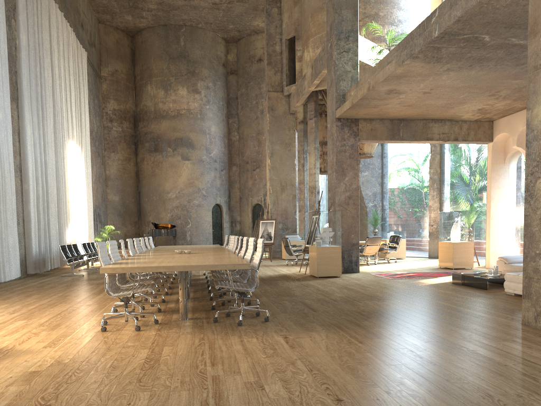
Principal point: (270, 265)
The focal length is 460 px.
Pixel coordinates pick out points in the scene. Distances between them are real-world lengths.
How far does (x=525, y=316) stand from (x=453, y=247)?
7303mm

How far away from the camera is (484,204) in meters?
35.7

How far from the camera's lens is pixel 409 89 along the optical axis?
9.20 m

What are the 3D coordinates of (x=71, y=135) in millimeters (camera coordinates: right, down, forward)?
(-7131, -4653, 16600)

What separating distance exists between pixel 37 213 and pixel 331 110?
27.8ft

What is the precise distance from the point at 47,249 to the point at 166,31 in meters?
15.2

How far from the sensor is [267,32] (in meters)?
17.9

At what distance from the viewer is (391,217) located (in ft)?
115

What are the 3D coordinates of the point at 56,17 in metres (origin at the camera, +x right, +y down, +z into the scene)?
(-7.04, -8.15, 15.26)

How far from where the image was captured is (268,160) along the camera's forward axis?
1837 centimetres

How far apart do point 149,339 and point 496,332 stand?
367cm

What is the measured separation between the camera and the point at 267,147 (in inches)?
729

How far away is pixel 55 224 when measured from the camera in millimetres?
14399

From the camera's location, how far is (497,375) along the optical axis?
11.5ft

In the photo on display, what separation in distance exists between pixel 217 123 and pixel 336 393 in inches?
925

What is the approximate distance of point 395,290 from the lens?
8.37 m

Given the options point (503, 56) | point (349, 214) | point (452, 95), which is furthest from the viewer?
point (349, 214)

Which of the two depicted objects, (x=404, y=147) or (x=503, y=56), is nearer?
(x=503, y=56)

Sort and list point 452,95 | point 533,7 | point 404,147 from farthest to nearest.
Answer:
point 404,147, point 452,95, point 533,7

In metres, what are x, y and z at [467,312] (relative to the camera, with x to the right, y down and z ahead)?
(2.58, 0.61, 6.07)

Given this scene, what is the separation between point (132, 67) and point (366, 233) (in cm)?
1595

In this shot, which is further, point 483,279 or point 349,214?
point 349,214
